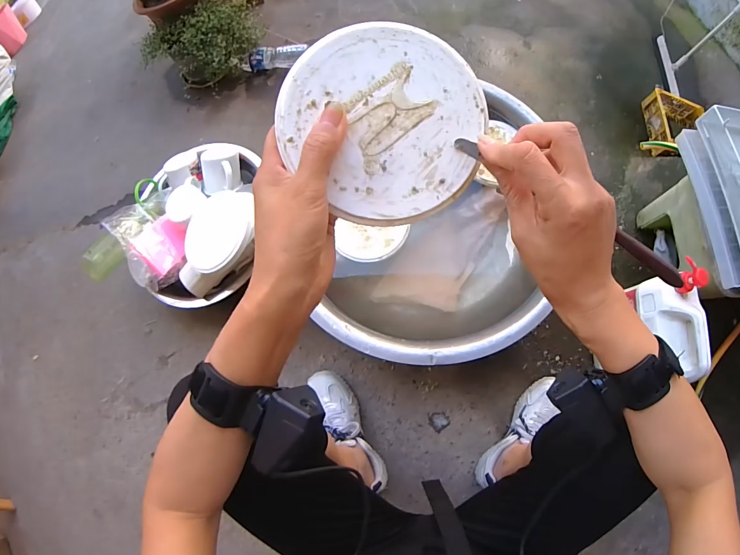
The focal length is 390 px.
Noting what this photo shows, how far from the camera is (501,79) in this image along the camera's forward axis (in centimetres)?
88.4

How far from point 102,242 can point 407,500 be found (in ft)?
2.484

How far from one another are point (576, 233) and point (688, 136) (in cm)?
54.5

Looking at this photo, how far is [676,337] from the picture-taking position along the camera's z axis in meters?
0.467

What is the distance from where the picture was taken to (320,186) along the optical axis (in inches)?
9.18

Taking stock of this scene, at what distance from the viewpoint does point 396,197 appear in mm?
258

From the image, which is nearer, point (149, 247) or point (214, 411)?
point (214, 411)

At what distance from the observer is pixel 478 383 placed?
705mm

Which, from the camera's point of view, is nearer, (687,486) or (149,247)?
(687,486)

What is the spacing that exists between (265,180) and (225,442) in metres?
0.181

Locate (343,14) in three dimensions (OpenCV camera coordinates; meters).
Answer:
(-0.096, -0.763, 0.951)

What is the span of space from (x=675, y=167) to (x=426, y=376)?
32.48 inches

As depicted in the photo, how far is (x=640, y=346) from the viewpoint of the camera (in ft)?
0.732

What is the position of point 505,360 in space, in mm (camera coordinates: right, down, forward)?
(261, 161, 712)

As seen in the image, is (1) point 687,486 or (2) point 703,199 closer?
(1) point 687,486

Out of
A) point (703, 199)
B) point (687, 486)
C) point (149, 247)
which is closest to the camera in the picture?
point (687, 486)

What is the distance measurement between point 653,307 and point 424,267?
421 mm

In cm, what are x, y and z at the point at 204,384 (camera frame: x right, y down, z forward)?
(-11.1, 7.0, 23.7)

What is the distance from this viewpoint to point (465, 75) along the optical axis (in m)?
0.246

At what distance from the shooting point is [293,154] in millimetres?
243

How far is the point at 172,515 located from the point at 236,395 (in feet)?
0.379

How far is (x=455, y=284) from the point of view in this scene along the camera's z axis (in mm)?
714

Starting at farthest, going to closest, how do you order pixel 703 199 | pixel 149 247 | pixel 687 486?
pixel 149 247 → pixel 703 199 → pixel 687 486
